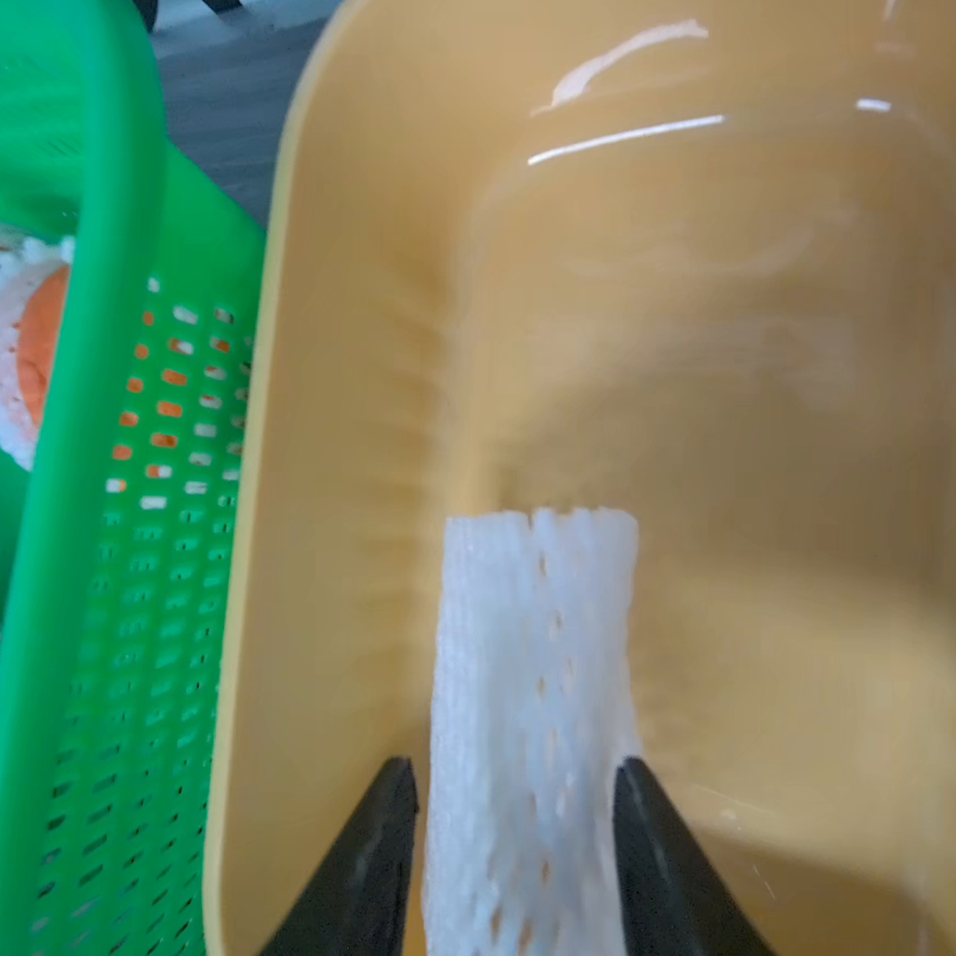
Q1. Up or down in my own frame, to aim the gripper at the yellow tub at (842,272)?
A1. You'd move up.

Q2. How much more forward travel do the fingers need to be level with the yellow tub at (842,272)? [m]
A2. Around 0.081 m forward.

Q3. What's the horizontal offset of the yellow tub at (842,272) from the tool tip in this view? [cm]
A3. 7.9 cm to the right or so.

